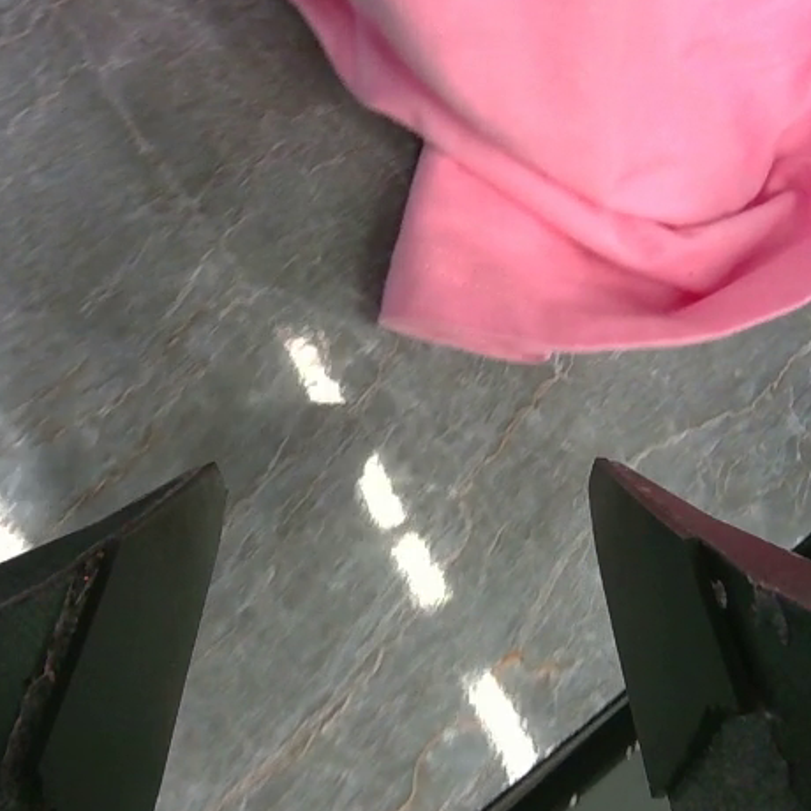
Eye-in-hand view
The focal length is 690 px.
### If the gripper were to line up with the pink cloth located at [670, 154], would it shift left or right? Answer in a sentence.
To bring the tool in line with the pink cloth located at [670, 154], nudge it right.

### How deep is the pink cloth located at [670, 154] relative to the fingertips, in the gripper's pointing direction? Answer in a sentence.
Measured along the approach axis, the fingertips are short of the pink cloth located at [670, 154] by 4.2 inches.

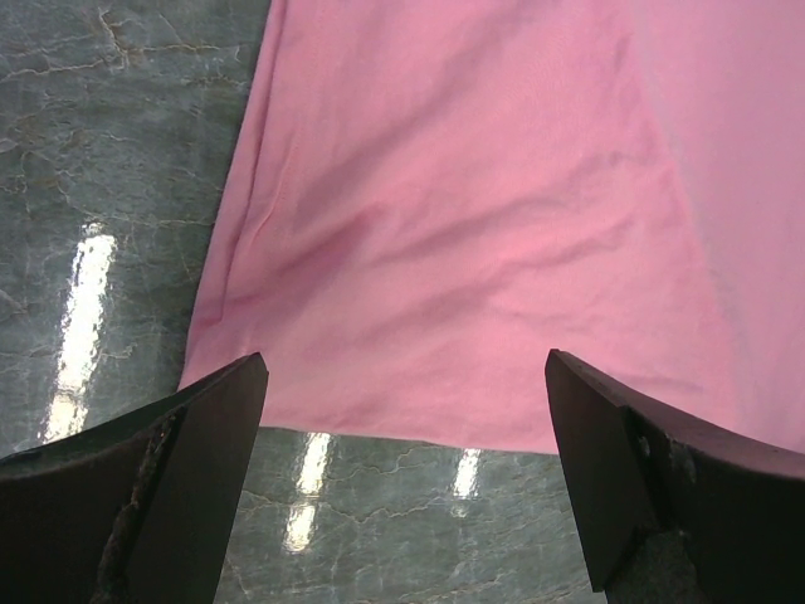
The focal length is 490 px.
### If the gripper were to line up with the pink cloth located at [473, 188], would it shift left or right? Answer in a sentence.
To bring the tool in line with the pink cloth located at [473, 188], nudge it right.

### How deep is the pink cloth located at [473, 188] relative to the fingertips, in the gripper's pointing direction? Answer in a sentence.
Measured along the approach axis, the fingertips are short of the pink cloth located at [473, 188] by 5.1 inches.

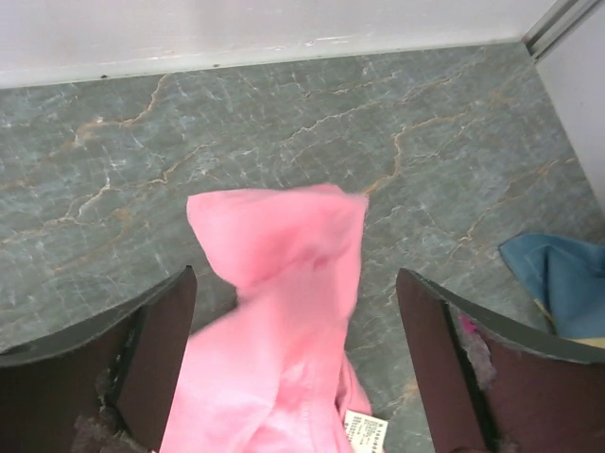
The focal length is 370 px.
### If the gripper were to line up with the pink cloth located at [267, 384], would it shift left or right? Answer in a sentence.
To bring the tool in line with the pink cloth located at [267, 384], nudge it left.

### How deep is the pink cloth located at [267, 384] relative to the fingertips, in the gripper's pointing direction? Answer in a sentence.
Measured along the approach axis, the fingertips are short of the pink cloth located at [267, 384] by 0.2 inches.

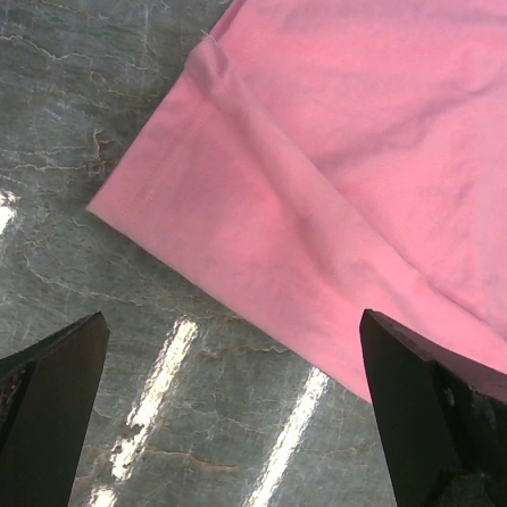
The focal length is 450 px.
### If the gripper were to line up with the bright pink cotton t-shirt located at [350, 154], would it shift left or right? Answer in a sentence.
To bring the tool in line with the bright pink cotton t-shirt located at [350, 154], nudge it right.

### How deep is the bright pink cotton t-shirt located at [350, 154] relative to the fingertips, in the gripper's pointing direction? Answer in a sentence.
Measured along the approach axis, the fingertips are short of the bright pink cotton t-shirt located at [350, 154] by 5.6 inches.

